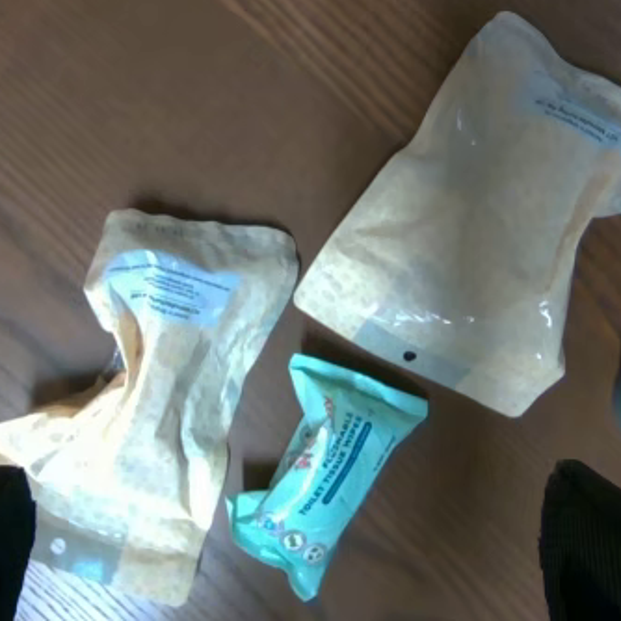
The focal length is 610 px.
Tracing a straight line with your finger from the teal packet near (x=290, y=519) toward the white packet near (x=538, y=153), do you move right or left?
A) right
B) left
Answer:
A
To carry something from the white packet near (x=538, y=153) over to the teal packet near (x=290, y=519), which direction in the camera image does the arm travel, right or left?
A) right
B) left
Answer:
B
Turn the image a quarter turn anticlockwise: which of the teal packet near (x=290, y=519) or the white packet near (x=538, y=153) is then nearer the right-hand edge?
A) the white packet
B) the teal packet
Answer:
B
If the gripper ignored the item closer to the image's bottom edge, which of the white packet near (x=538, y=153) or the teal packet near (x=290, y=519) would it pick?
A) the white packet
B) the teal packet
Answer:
A
